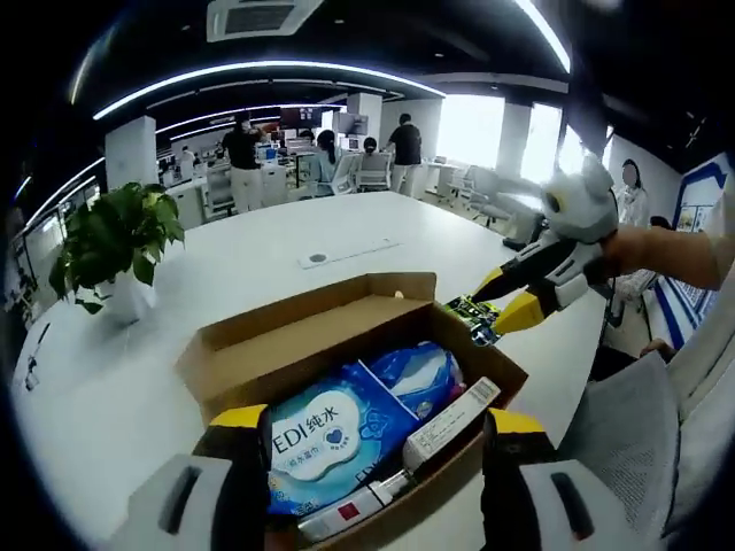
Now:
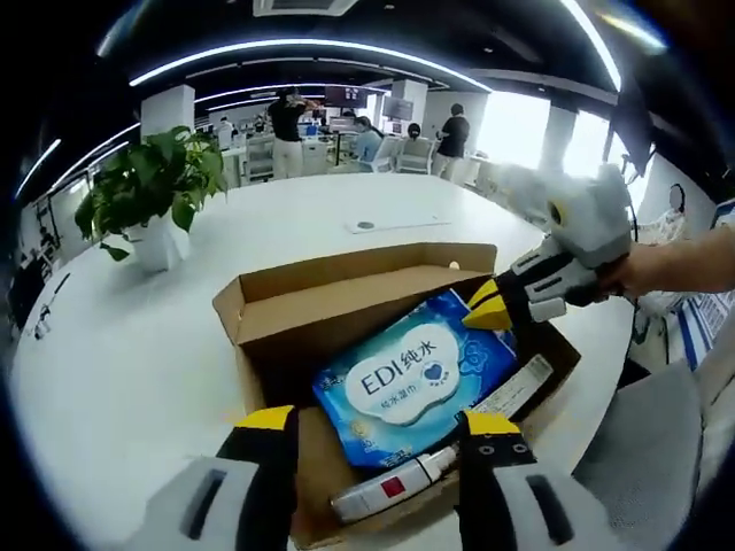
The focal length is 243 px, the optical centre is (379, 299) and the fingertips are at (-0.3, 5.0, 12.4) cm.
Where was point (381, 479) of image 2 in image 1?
[338, 505]
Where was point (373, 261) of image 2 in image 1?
[323, 298]
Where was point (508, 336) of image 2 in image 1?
[449, 364]
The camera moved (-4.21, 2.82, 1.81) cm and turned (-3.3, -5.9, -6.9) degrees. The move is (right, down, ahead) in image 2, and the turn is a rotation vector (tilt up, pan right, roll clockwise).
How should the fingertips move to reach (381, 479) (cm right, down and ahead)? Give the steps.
Match in image 1: (338, 505)
Lens distortion: too large to triangulate
Depth: about 15.0 cm
Right of the camera: about 0.2 cm
Down from the camera: about 13.9 cm
Offset = (right, down, depth) - fingertips = (0.2, 13.9, 15.0) - (-0.3, 5.0, 12.4) = (0.5, 8.9, 2.6) cm
Between the fingers? no
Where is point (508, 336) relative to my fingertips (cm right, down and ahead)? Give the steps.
Match in image 1: (449, 364)
Lens distortion: too large to triangulate
Depth: about 23.1 cm
Right of the camera: about 13.8 cm
Down from the camera: about 4.0 cm
Offset = (right, down, depth) - fingertips = (13.8, 4.0, 23.1) - (-0.3, 5.0, 12.4) = (14.1, -1.0, 10.7) cm
Between the fingers? no
